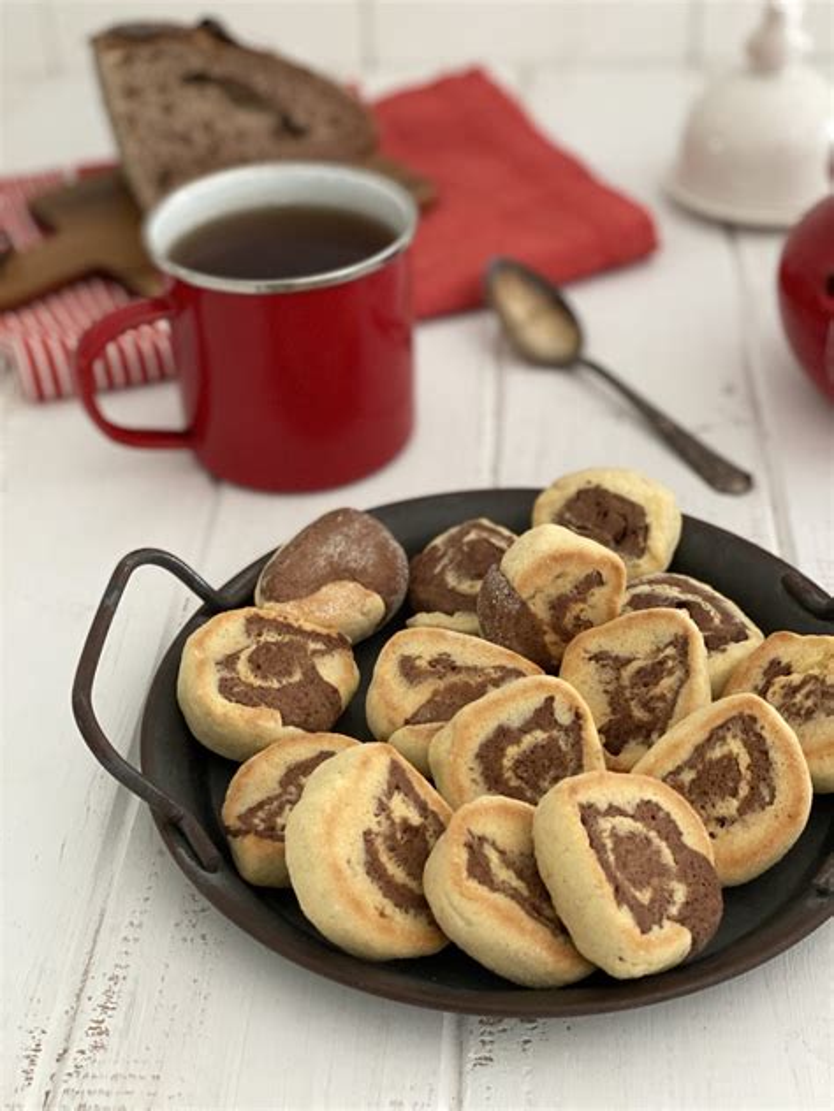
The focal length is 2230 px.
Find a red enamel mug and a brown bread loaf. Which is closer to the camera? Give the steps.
Red enamel mug: pixel (280, 338), depth ≈ 65.6 cm
Brown bread loaf: pixel (217, 106), depth ≈ 78.8 cm
Comparison: 65.6 < 78.8
Closer: red enamel mug
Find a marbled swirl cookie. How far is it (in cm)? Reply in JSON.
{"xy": [366, 853], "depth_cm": 51.9}
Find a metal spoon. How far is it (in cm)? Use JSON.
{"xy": [563, 350], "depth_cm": 74.2}
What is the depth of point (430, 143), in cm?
85.1
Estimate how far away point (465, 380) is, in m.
0.74
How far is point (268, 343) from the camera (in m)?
0.66
